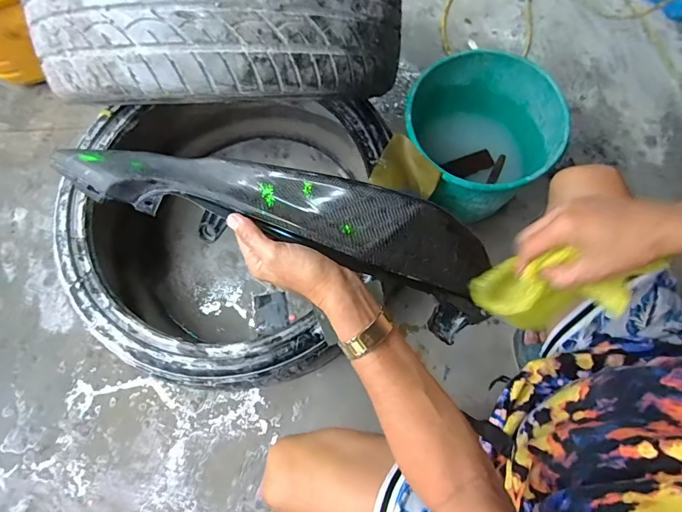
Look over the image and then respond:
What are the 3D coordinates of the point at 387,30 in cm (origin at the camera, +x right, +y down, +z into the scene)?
(7.2, -34.8, 63.3)

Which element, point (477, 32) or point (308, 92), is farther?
point (477, 32)

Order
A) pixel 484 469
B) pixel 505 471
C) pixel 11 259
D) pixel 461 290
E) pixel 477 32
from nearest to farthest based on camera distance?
pixel 484 469
pixel 461 290
pixel 505 471
pixel 11 259
pixel 477 32

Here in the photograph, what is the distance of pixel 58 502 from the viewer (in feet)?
2.646

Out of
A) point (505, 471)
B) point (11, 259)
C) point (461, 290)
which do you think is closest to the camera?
point (461, 290)

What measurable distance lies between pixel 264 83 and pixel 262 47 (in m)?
0.042

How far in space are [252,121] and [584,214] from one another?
32.20 inches

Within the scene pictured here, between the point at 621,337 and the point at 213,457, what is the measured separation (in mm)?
745

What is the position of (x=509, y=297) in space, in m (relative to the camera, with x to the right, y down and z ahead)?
(0.181, 0.044, 0.442)

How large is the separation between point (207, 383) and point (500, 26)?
1082 millimetres

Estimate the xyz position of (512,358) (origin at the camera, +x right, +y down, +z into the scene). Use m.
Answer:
(0.341, 0.205, 0.818)

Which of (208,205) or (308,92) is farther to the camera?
(308,92)

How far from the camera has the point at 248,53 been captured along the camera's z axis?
1.671 feet

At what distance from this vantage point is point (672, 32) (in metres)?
1.007

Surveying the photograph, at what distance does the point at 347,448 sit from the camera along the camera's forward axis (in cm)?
56.9

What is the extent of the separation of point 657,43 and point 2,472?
175.8 centimetres

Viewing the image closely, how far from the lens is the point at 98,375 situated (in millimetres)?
877

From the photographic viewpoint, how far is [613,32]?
3.339 feet

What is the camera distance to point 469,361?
0.841m

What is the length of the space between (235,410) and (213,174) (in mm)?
611

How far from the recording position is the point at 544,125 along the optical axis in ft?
2.491

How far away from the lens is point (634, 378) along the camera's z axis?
377mm

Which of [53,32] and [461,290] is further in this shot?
[53,32]
